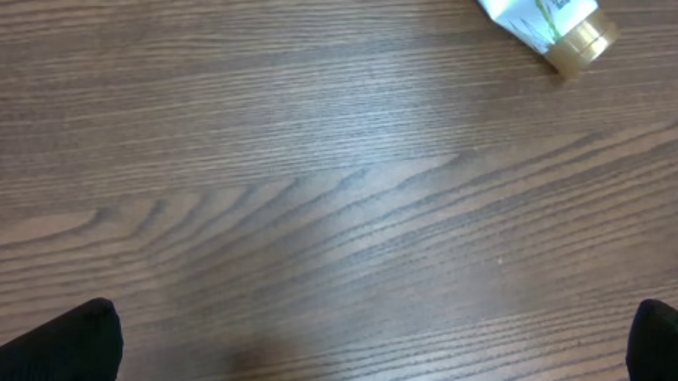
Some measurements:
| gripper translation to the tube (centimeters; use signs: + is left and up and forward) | [-13, +1, +28] |
